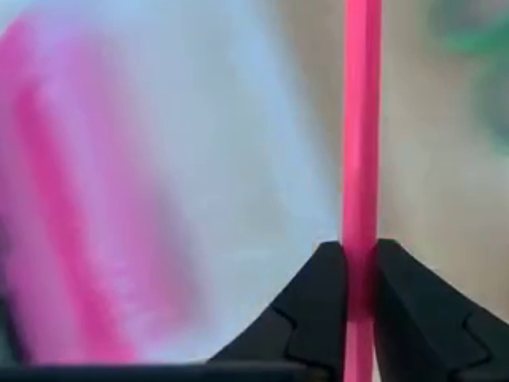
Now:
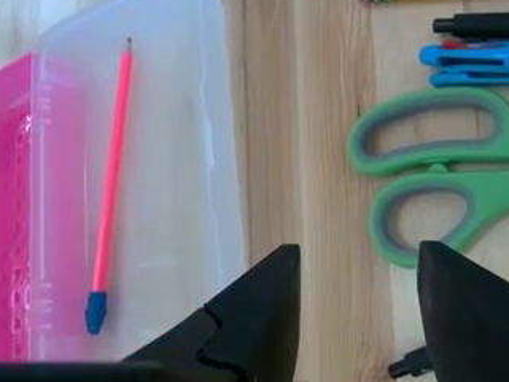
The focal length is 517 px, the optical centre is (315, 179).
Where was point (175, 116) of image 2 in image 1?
[204, 37]
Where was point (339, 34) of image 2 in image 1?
out of view
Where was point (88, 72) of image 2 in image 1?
[90, 9]
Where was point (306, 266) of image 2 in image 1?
[406, 179]
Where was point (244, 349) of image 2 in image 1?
on the gripper
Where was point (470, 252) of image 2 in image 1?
out of view
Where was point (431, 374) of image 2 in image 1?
out of view
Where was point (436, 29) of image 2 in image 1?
out of view
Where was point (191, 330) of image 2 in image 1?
on the gripper
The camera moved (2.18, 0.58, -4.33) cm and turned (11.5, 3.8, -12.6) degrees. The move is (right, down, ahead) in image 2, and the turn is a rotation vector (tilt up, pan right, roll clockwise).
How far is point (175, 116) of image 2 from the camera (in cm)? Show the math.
Same point in image 1: (204, 37)
Lens distortion: small
Without the rotation = (204, 37) rotated by (-11.5, -3.8, 12.6) degrees = (195, 118)
Shift in x = 195 - 175 = 20 px
Pixels from centre = 195 - 315 = -120 px
Depth = (focal length * move right - pixels from centre * move ahead) / shift = (517 * 2.18 - (-120) * (-4.33)) / 20 = (1127.06 - 519.6) / 20 = 607.46 / 20 = 30.4 cm
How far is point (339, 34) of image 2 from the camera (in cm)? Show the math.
Same point in image 1: out of view, so can't triangulate
Estimated depth ~ 25.9 cm
